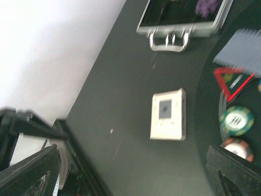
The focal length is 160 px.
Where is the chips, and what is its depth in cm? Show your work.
Position in the image: (236, 120)
Edge pixels: (228, 131), (246, 107)
Apparent size = sqrt((246 - 228)^2 + (131 - 107)^2) = 30 px
Real size ≈ 4.4 cm
Distance = focal length * real size / apparent size = 160 * 4.4 / 30 = 23.5 cm
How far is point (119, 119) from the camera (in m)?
0.42
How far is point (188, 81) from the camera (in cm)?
31.6
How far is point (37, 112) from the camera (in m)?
0.61
